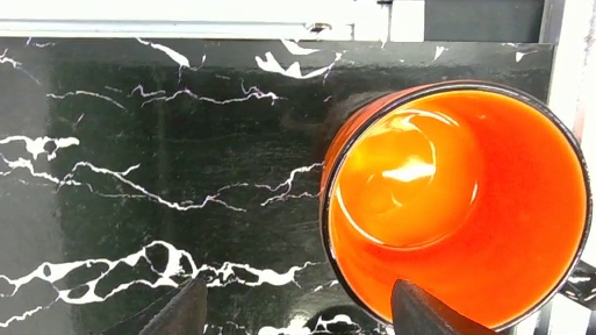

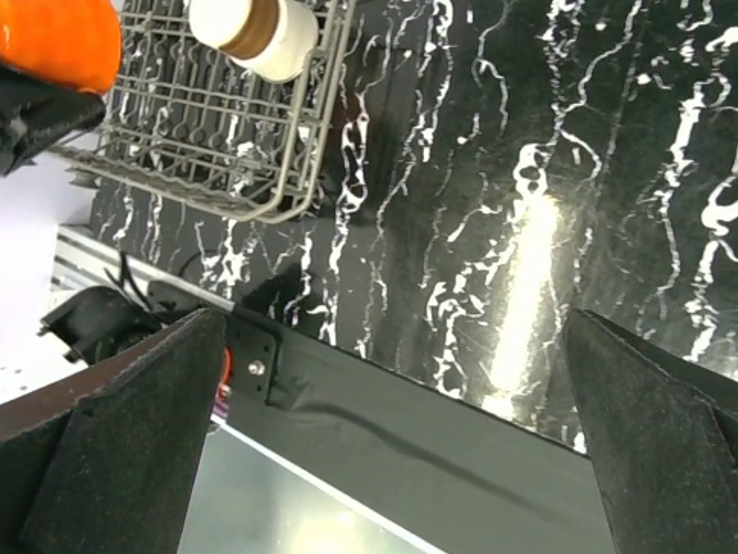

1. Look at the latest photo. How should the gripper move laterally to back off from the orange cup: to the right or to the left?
right
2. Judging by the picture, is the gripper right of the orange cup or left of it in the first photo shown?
left
